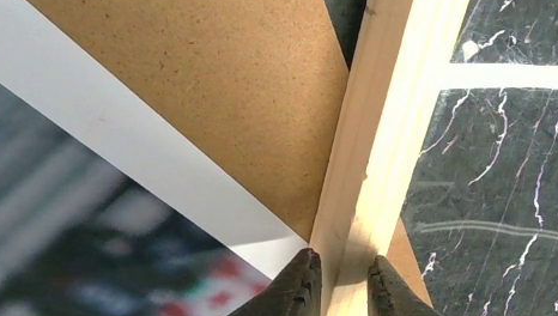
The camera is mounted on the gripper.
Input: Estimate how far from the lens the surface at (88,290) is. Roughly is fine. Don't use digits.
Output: fifteen centimetres
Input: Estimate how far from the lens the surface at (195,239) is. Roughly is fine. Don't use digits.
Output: fifteen centimetres
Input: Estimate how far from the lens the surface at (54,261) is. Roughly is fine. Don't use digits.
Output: fourteen centimetres
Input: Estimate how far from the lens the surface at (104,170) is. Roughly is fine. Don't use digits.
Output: thirteen centimetres
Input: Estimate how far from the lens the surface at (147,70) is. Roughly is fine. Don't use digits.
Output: twelve centimetres
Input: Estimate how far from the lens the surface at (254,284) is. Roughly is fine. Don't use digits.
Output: sixteen centimetres
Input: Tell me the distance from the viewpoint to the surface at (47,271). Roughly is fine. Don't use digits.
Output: fourteen centimetres
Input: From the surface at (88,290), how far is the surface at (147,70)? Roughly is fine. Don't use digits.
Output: seven centimetres
